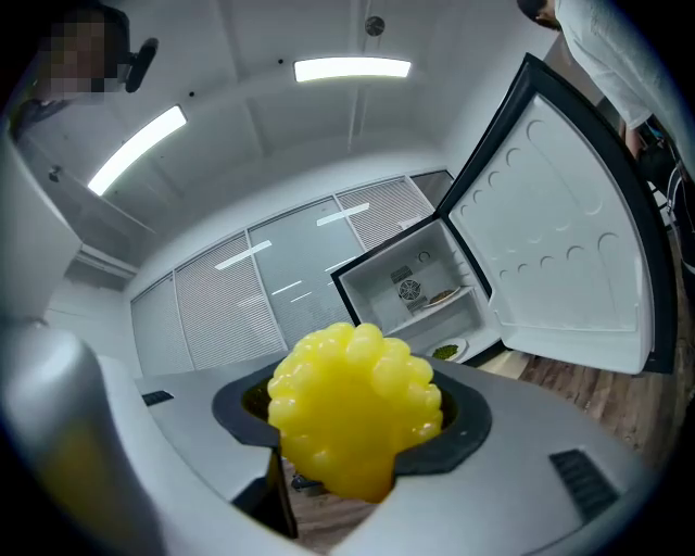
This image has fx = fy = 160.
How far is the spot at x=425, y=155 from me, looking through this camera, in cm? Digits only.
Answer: 223.3
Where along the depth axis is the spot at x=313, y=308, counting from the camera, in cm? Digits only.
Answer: 148.4
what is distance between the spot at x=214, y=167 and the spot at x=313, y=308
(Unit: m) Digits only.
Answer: 2.570
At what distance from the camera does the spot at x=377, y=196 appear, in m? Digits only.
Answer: 1.926
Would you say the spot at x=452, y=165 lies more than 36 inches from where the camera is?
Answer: Yes
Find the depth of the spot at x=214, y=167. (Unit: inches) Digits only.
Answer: 70.1
